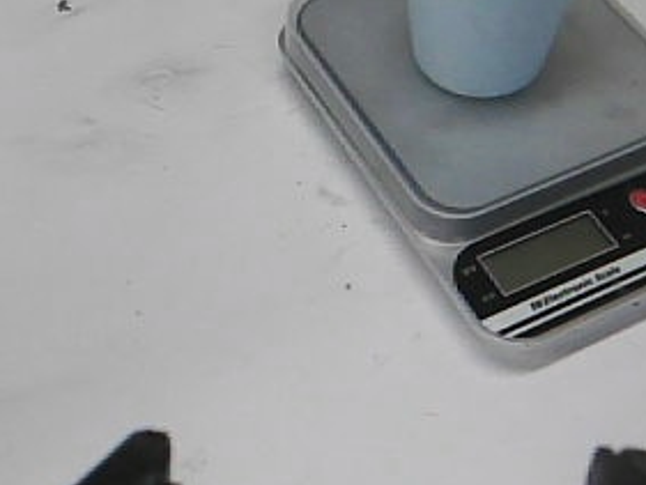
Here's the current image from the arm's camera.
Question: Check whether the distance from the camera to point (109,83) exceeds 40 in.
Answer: no

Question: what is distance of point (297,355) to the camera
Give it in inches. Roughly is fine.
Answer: 17 in

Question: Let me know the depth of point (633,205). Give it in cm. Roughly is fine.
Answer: 45 cm

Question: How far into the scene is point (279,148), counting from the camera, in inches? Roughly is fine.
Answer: 20 in

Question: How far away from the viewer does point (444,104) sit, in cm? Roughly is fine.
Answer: 46 cm

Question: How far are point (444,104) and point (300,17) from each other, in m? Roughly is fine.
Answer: 0.08 m

